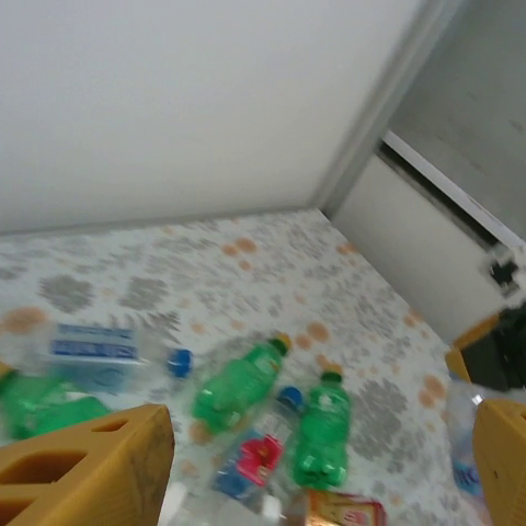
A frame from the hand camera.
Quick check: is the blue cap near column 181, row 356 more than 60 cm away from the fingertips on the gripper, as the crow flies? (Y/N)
N

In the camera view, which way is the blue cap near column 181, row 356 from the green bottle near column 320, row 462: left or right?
Left

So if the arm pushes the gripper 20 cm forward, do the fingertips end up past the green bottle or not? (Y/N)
N

